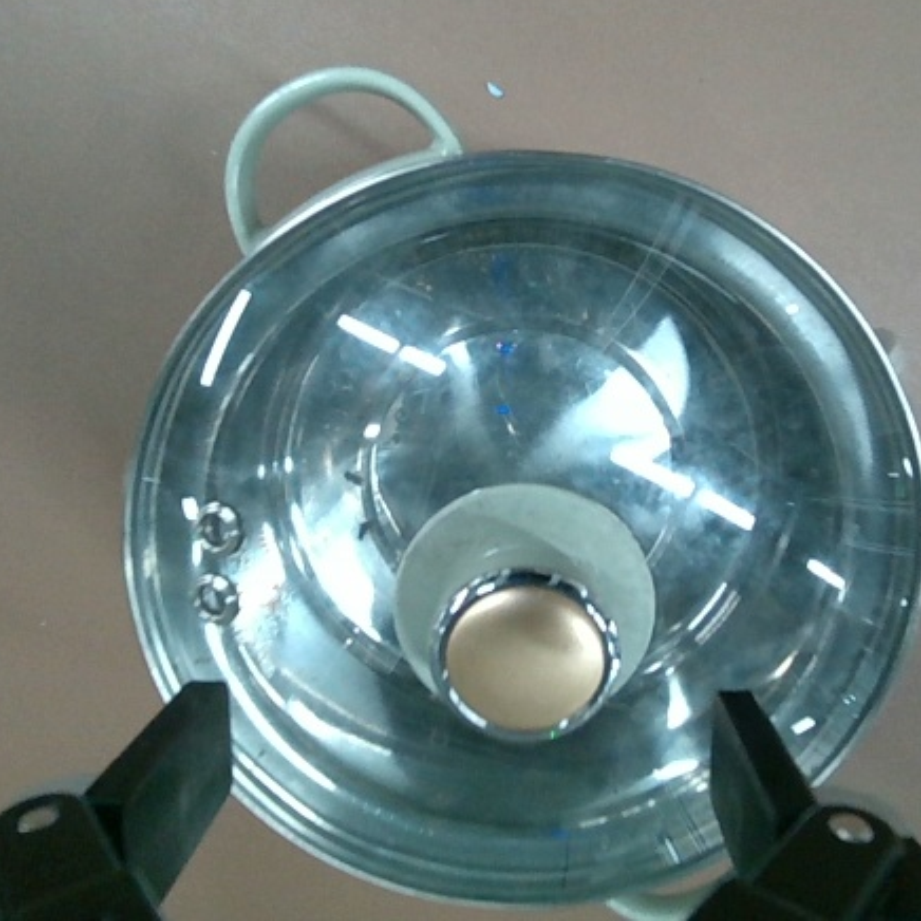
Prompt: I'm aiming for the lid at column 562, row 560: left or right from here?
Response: right

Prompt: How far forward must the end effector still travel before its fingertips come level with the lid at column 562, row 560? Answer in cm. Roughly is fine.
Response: 4 cm

